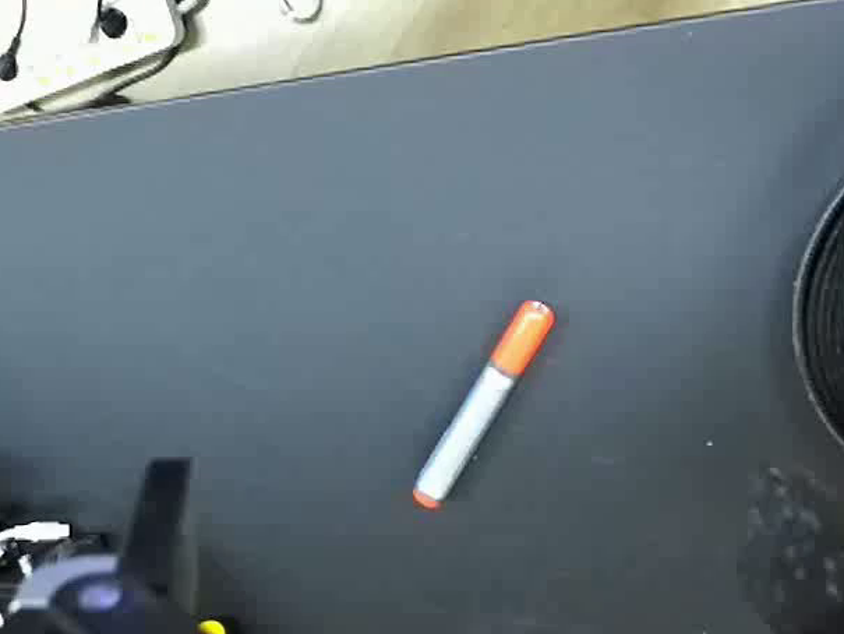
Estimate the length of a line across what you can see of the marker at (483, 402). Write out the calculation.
Actual span ≈ 13.1 cm
Endpoints: (421, 504), (544, 304)
Span in the image = √((544 - 421)² + (504 - 304)²) = 235 px
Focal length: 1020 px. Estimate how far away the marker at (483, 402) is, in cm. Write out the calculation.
Depth = focal length × actual span / span in the image = 1020 × 13.1 / 235 = 56.9 cm
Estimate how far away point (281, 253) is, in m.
0.562
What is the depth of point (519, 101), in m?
0.497
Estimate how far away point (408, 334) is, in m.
0.556
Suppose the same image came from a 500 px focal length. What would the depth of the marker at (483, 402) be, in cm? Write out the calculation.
Depth = focal length × actual span / span in the image = 500 × 13.1 / 235 = 27.9 cm
